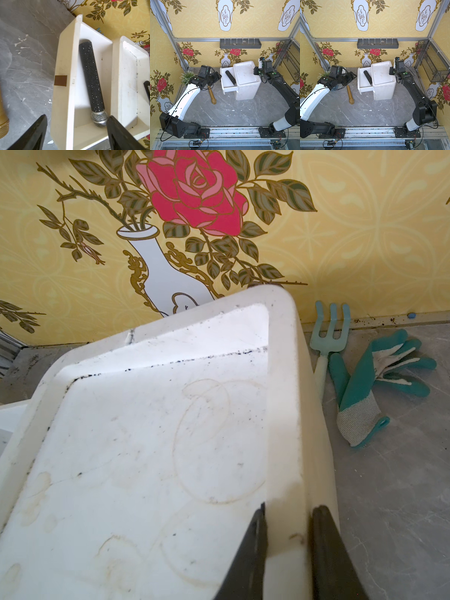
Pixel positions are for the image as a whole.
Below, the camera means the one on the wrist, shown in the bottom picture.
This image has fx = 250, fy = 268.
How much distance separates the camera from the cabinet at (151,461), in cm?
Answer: 17 centimeters
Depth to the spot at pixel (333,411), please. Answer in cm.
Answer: 35 centimeters
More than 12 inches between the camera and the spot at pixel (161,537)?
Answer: no
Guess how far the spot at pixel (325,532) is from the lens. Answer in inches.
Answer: 3 inches
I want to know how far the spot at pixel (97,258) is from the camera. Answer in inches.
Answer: 19 inches
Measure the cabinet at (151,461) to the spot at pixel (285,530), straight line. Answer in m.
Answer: 0.11 meters
